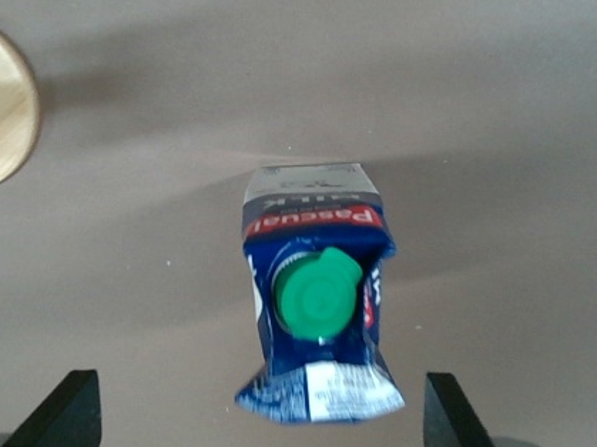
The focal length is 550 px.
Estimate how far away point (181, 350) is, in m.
0.425
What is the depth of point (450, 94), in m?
0.386
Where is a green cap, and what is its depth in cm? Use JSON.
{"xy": [315, 289], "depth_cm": 20.4}
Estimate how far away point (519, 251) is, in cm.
41.1
